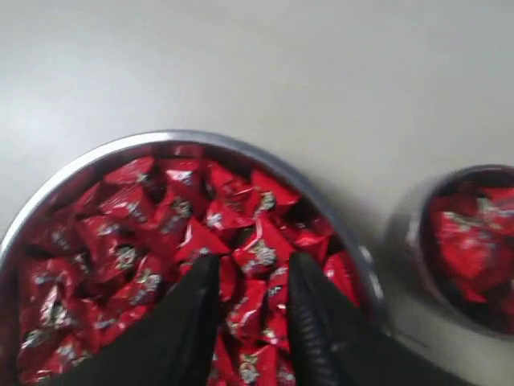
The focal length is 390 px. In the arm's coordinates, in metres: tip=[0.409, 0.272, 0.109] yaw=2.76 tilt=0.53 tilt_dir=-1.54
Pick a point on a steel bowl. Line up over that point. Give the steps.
Steel bowl: at (75, 177)
Spot straight below the gripper: (298, 254)
Offset right in the picture ≈ -0.134 m
Offset up in the picture ≈ 0.046 m
Picture right, in the arm's axes = (cos(yaw), sin(yaw)) = (cos(2.76), sin(2.76)) = (-0.928, 0.372)
Picture up, in the arm's axes = (-sin(yaw), cos(yaw)) = (-0.372, -0.928)
Move = offset right × picture right + offset up × picture up = -0.134 × (-0.928, 0.372) + 0.046 × (-0.372, -0.928) = (0.107, -0.093) m
Goal = tip + move = (0.409, 0.272) + (0.107, -0.093) = (0.516, 0.179) m
Length of the move = √(0.107² + (-0.093)²) = 0.142 m
Lined up already (within 0.02 m)? 0.142 ≥ 0.02, so no
